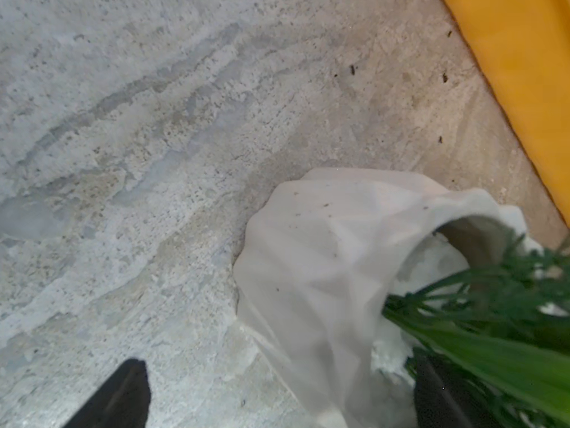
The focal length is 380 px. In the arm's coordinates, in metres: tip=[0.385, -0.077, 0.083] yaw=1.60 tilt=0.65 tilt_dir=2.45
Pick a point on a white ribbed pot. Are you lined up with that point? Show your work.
White ribbed pot: pixel (330, 260)
Where the gripper would land if lowered straight down: (212, 291)
Gap right in the image ~ 0.017 m
Gap up in the image ~ 0.024 m
Image right, in the arm's axes = (cos(yaw), sin(yaw)) = (cos(1.60), sin(1.60)) = (-0.029, 1.000)
Image up, in the arm's axes = (-sin(yaw), cos(yaw)) = (-1.000, -0.029)
Move = gap right * image right + gap up * image up = 0.017 * (-0.029, 1.000) + 0.024 * (-1.000, -0.029) = (-0.024, 0.016) m
New position = tip + move = (0.385, -0.077) + (-0.024, 0.016) = (0.361, -0.061) m
Length of the move = sqrt((-0.024)**2 + 0.016**2) = 0.029 m
Lined up (within 0.02 m)? 0.029 >= 0.02, so no
